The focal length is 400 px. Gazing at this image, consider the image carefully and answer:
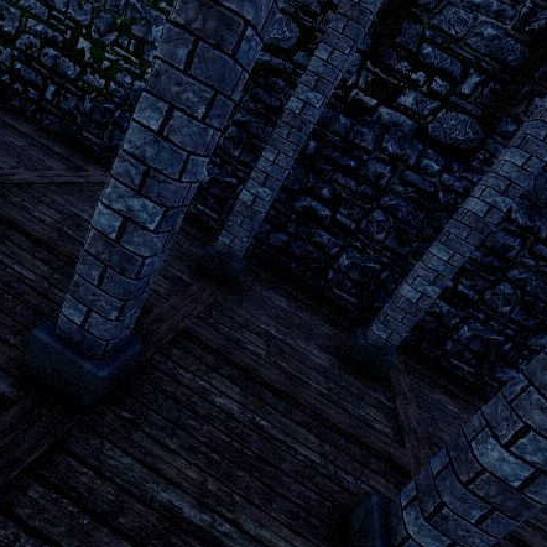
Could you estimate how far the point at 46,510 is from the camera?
5.84 feet

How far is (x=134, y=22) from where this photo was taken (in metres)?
7.57

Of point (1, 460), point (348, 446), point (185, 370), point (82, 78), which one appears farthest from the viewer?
point (82, 78)

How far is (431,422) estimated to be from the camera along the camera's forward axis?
206 inches

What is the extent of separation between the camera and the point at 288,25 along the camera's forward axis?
283 inches

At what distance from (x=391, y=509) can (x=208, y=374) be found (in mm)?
1796

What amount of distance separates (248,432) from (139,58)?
24.4 feet

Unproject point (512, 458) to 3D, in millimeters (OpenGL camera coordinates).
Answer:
(1174, -925, -2026)

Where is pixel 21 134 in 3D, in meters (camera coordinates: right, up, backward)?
(-4.57, 2.50, -6.95)

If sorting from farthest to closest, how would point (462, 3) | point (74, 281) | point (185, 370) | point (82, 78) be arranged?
point (82, 78)
point (462, 3)
point (185, 370)
point (74, 281)

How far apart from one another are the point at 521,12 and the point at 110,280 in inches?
294

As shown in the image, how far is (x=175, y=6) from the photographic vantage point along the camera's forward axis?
6.13ft

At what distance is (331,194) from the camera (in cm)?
720

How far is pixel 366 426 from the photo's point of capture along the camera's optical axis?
4177 mm

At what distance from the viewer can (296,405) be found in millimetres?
3876

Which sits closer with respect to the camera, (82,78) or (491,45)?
(491,45)

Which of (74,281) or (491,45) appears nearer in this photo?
(74,281)

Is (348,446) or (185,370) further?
(348,446)

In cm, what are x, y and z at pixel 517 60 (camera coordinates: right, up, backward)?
(368, 322, -680)

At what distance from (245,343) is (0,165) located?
4.21m

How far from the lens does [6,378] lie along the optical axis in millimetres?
2326

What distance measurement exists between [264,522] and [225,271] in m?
3.51

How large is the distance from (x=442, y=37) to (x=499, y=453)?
682 cm
